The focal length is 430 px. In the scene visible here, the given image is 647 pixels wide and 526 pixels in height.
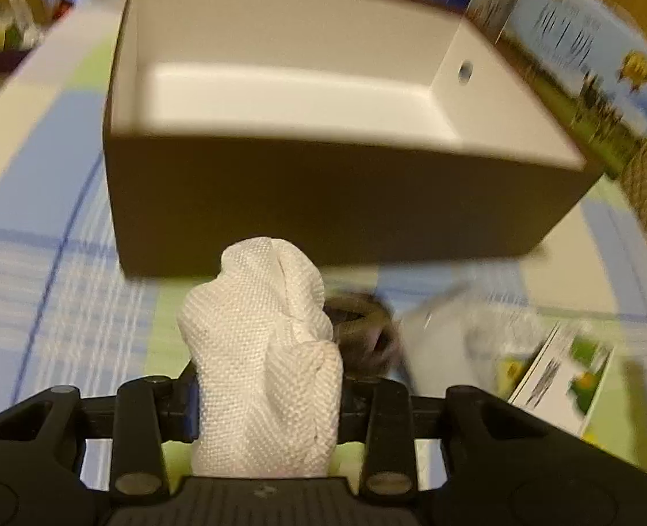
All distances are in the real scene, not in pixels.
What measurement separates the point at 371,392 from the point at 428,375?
167 millimetres

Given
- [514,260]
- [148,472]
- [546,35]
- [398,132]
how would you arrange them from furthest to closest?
[546,35] > [398,132] > [514,260] > [148,472]

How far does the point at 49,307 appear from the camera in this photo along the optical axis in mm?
219

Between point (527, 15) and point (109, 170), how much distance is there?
0.616 m

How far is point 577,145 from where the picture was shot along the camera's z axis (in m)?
0.298

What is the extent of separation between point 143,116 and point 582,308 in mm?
440

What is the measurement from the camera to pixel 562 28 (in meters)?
0.477

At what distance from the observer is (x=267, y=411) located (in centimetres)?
10.3

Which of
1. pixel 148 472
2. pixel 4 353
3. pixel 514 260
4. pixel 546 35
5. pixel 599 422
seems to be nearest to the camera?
pixel 148 472

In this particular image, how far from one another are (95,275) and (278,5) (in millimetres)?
290

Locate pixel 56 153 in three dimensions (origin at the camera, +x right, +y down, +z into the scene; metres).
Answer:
(-0.205, -0.086, 0.279)

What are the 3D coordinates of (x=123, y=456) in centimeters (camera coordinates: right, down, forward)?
(-3.4, 3.4, 6.4)

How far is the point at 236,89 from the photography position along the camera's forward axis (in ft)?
1.240

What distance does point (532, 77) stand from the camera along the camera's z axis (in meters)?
0.553

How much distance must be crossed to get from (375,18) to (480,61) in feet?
0.383

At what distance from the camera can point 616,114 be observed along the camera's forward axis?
48.0cm

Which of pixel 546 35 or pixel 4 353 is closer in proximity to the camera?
pixel 4 353

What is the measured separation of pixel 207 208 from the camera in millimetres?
208

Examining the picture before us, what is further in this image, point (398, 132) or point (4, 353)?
point (398, 132)

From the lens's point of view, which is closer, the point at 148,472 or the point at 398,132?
the point at 148,472

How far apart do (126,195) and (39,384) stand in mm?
119

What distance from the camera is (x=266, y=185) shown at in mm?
205

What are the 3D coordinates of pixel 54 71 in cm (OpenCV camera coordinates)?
(-25.9, -19.2, 33.0)
